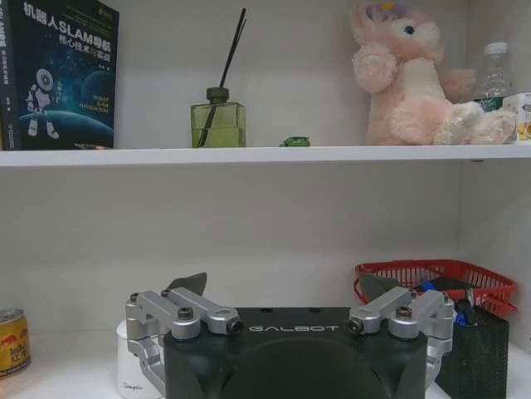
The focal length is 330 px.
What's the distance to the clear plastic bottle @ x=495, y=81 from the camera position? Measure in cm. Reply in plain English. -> Somewhere near 55.1 centimeters.
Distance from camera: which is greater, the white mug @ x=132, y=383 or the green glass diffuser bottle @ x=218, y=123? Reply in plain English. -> Looks like the green glass diffuser bottle.
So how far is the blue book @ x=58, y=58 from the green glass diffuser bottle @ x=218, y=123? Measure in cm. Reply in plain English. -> approx 25.7 centimeters
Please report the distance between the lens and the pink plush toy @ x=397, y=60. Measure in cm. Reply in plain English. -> Depth: 55.0 centimeters.
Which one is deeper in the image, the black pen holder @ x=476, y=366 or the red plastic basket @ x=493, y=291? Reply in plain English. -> My answer is the red plastic basket.
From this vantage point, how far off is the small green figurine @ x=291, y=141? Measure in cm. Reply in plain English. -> Maybe 52.1 centimeters.
